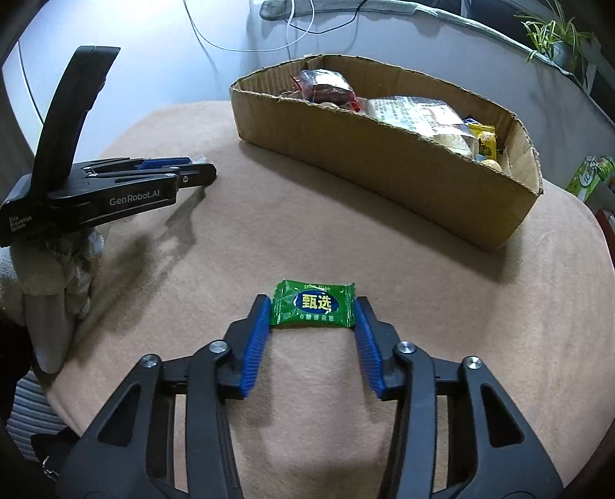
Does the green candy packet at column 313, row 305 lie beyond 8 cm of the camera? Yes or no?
yes
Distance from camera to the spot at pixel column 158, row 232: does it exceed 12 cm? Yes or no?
yes
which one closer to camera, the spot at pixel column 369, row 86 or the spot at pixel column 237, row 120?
The nearer one is the spot at pixel column 237, row 120.
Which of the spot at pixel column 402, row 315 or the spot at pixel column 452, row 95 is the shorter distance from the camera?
Pretty sure it's the spot at pixel column 402, row 315.
